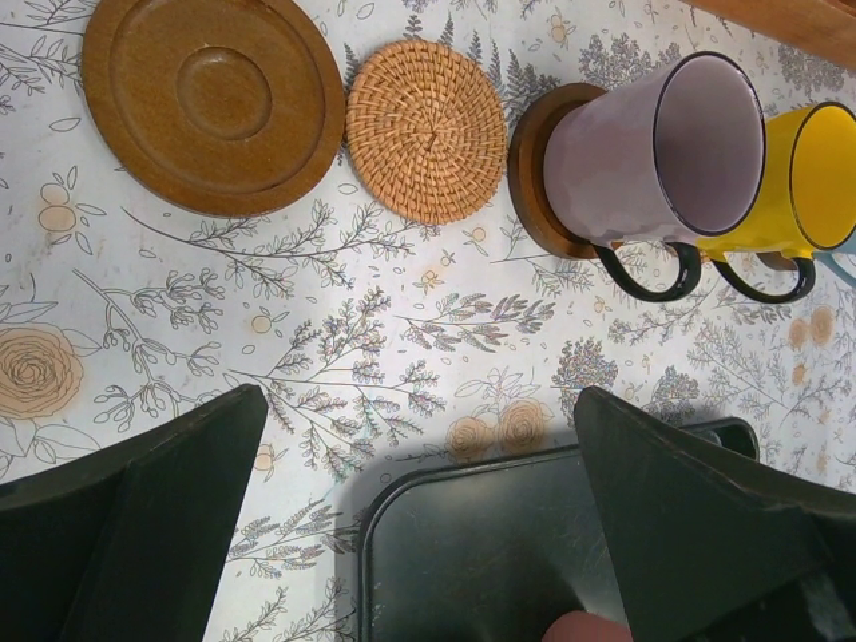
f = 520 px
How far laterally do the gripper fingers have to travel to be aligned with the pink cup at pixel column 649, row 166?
Right 4 inches

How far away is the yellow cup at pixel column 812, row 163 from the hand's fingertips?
Roughly 14 inches

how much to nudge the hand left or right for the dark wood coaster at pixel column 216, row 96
Left 4 inches

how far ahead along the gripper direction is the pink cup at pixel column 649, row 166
Roughly 5 inches

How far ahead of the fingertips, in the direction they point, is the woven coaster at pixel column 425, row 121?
Roughly 7 inches

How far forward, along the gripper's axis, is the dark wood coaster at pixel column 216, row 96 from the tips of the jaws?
Roughly 6 inches

